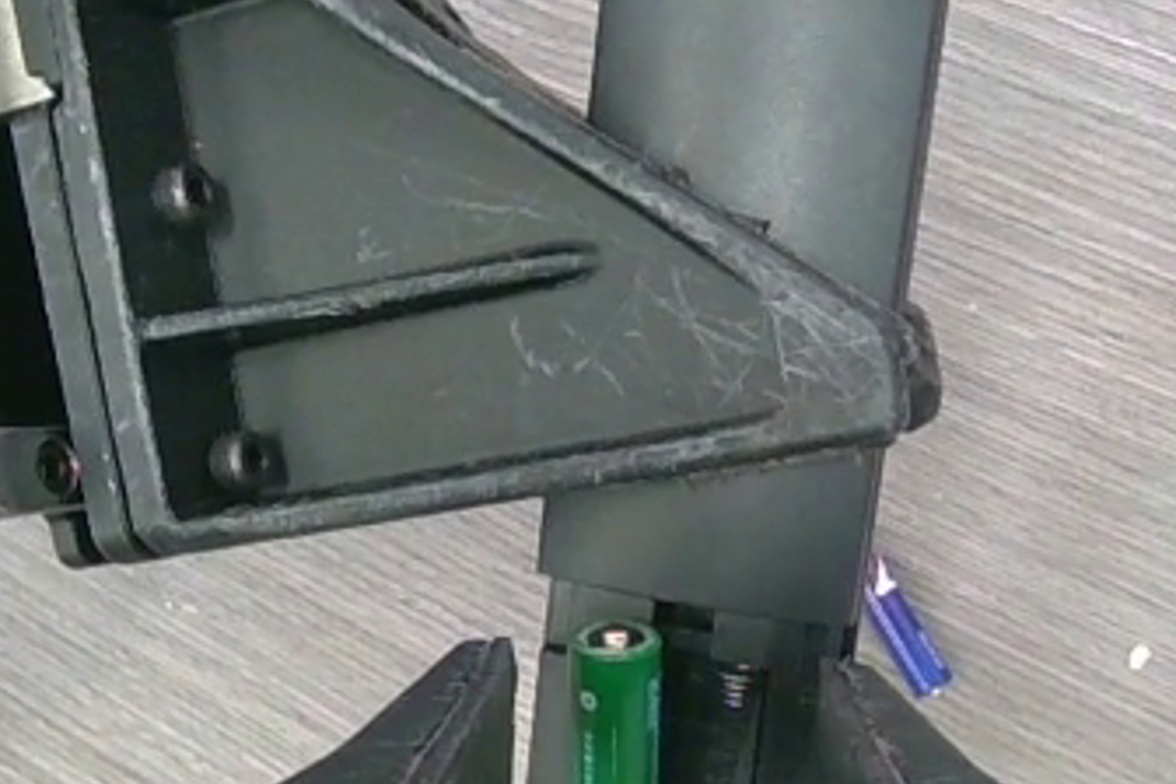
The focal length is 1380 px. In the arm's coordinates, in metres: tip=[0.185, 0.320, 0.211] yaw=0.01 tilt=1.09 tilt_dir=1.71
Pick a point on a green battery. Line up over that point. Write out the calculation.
Green battery: at (614, 656)
Going straight down, the gripper lands at: (667, 692)
Offset right in the image ≈ -0.006 m
Offset up in the image ≈ 0.004 m
Image right, in the arm's axes = (cos(yaw), sin(yaw)) = (cos(0.01), sin(0.01)) = (1.000, 0.010)
Image up, in the arm's axes = (-sin(yaw), cos(yaw)) = (-0.010, 1.000)
Move = offset right × image right + offset up × image up = -0.006 × (1.000, 0.010) + 0.004 × (-0.010, 1.000) = (-0.006, 0.004) m
Goal = tip + move = (0.185, 0.320) + (-0.006, 0.004) = (0.179, 0.324) m
Distance to move = √((-0.006)² + 0.004²) = 0.007 m
Already lined up (within 0.02 m)? 0.007 < 0.02, so yes
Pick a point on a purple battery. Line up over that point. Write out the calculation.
Purple battery: at (894, 614)
Going straight down, the gripper lands at: (667, 692)
Offset right in the image ≈ 0.010 m
Offset up in the image ≈ 0.033 m
Image right, in the arm's axes = (cos(yaw), sin(yaw)) = (cos(0.01), sin(0.01)) = (1.000, 0.010)
Image up, in the arm's axes = (-sin(yaw), cos(yaw)) = (-0.010, 1.000)
Move = offset right × image right + offset up × image up = 0.010 × (1.000, 0.010) + 0.033 × (-0.010, 1.000) = (0.010, 0.033) m
Goal = tip + move = (0.185, 0.320) + (0.010, 0.033) = (0.195, 0.353) m
Distance to move = √(0.010² + 0.033²) = 0.034 m
Already lined up (within 0.02 m)? 0.034 ≥ 0.02, so no
